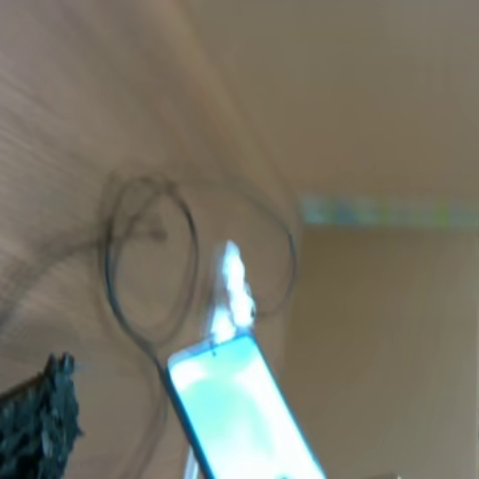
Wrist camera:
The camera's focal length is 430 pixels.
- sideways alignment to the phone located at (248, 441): Left: 2.3cm
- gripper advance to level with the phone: 11.5cm
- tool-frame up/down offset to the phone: Down: 15.8cm
